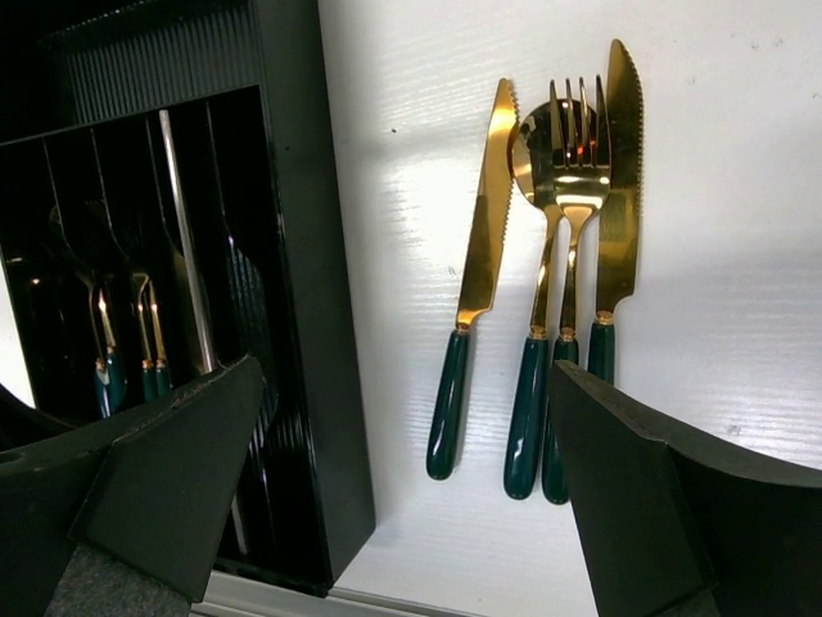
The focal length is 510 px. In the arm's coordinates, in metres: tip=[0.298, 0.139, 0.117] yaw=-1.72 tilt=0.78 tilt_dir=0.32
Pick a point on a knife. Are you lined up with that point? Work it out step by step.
Knife: at (483, 257)
Going straight down, the gripper lands at: (499, 307)
Error right in the picture ≈ -0.008 m
Error up in the picture ≈ 0.023 m
Picture right, in the arm's axes = (cos(yaw), sin(yaw)) = (cos(-1.72), sin(-1.72)) = (-0.149, -0.989)
Picture up, in the arm's axes = (-sin(yaw), cos(yaw)) = (0.989, -0.149)
Move = error right · picture right + error up · picture up = -0.008 · (-0.149, -0.989) + 0.023 · (0.989, -0.149) = (0.024, 0.004) m
New position = tip + move = (0.298, 0.139) + (0.024, 0.004) = (0.322, 0.143) m
Length of the move = √(0.024² + 0.004²) = 0.024 m
Lined up (within 0.02 m)? 0.024 ≥ 0.02, so no
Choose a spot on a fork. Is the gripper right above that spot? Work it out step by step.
Fork: at (581, 157)
Going straight down, the gripper lands at: (499, 307)
Error right in the picture ≈ 0.035 m
Error up in the picture ≈ 0.067 m
Picture right, in the arm's axes = (cos(yaw), sin(yaw)) = (cos(-1.72), sin(-1.72)) = (-0.149, -0.989)
Picture up, in the arm's axes = (-sin(yaw), cos(yaw)) = (0.989, -0.149)
Move = error right · picture right + error up · picture up = 0.035 · (-0.149, -0.989) + 0.067 · (0.989, -0.149) = (0.061, -0.045) m
New position = tip + move = (0.298, 0.139) + (0.061, -0.045) = (0.359, 0.094) m
Length of the move = √(0.061² + (-0.045)²) = 0.076 m
Lined up (within 0.02 m)? 0.076 ≥ 0.02, so no
